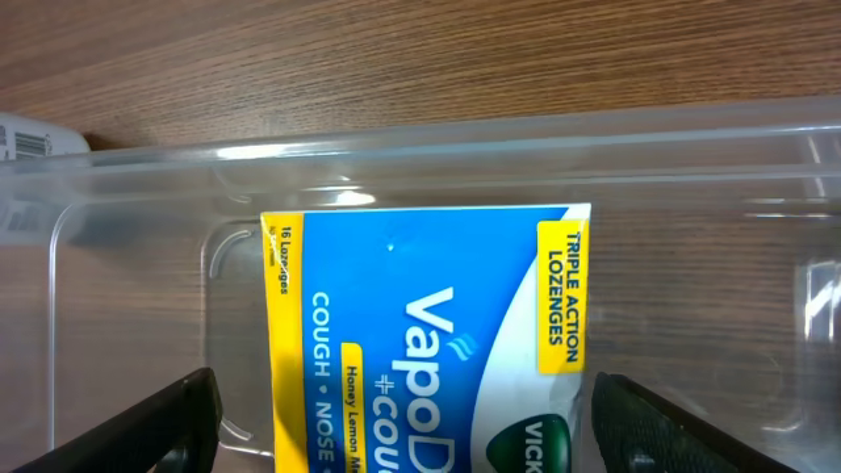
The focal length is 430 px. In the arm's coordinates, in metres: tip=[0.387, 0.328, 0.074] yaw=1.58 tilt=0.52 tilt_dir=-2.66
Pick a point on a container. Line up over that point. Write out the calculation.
Container: pixel (707, 181)
Where the gripper would land: (422, 382)
Offset right in the picture ≈ 0.087 m
Offset up in the picture ≈ 0.056 m
Picture right, in the arm's axes = (cos(yaw), sin(yaw)) = (cos(1.58), sin(1.58)) = (-0.009, 1.000)
Picture up, in the arm's axes = (-sin(yaw), cos(yaw)) = (-1.000, -0.009)
Move = offset right * picture right + offset up * picture up = 0.087 * (-0.009, 1.000) + 0.056 * (-1.000, -0.009) = (-0.057, 0.086) m
Goal = tip + move = (0.387, 0.328) + (-0.057, 0.086) = (0.330, 0.414) m
Length of the move = sqrt((-0.057)^2 + 0.086^2) = 0.103 m
Lined up already (within 0.02 m)? 0.103 >= 0.02, so no
